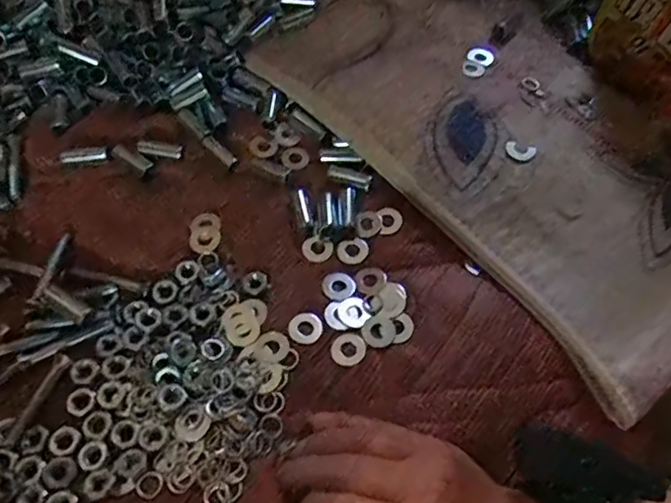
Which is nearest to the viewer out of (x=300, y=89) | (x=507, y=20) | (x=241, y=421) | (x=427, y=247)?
(x=241, y=421)

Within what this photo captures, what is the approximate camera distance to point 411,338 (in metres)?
0.363

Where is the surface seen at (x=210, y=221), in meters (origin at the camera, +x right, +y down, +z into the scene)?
(-0.088, -0.021, 0.409)

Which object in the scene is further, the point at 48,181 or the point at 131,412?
the point at 48,181

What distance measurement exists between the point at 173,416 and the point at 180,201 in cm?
15.4

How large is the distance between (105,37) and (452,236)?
1.020 ft

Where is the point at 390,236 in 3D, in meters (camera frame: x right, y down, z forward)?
(0.038, -0.011, 0.408)

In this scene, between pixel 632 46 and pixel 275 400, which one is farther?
pixel 632 46

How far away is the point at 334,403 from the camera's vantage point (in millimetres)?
341

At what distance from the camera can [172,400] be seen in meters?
0.337

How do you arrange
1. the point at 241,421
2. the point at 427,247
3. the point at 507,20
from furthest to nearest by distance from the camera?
the point at 507,20, the point at 427,247, the point at 241,421

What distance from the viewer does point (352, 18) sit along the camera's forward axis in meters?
0.495

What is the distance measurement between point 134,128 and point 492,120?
0.877 feet

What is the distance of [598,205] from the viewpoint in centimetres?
39.3

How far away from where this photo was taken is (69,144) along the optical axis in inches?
17.17

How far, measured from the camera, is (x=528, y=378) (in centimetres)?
36.3

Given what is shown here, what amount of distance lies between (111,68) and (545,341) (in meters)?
0.377

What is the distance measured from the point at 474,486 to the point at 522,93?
0.305 m

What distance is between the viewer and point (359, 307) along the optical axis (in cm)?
37.7

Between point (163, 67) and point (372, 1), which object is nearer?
point (163, 67)

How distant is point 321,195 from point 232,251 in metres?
0.075

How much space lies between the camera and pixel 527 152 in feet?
1.357

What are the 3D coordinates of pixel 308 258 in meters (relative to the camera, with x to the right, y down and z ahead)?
(-0.019, 0.005, 0.401)
